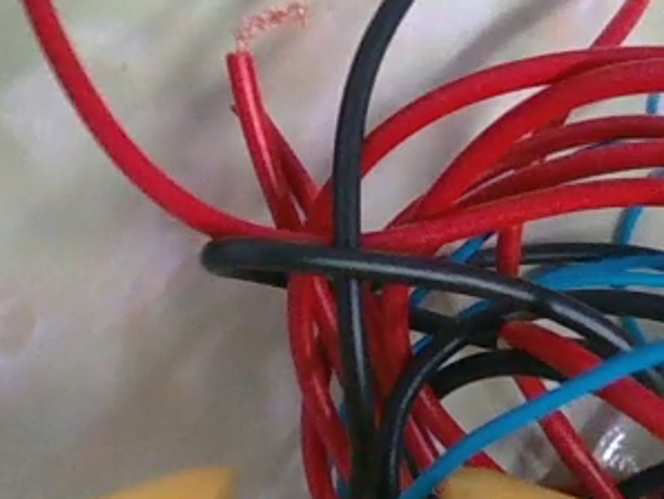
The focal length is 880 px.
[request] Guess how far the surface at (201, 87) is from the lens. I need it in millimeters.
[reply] 132 millimeters
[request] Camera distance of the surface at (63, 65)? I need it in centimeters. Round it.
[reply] 13 centimeters
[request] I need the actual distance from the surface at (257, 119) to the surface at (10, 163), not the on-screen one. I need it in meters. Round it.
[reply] 0.04 meters
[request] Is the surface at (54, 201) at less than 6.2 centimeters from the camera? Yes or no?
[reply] no
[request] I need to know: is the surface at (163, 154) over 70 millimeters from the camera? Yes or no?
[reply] yes
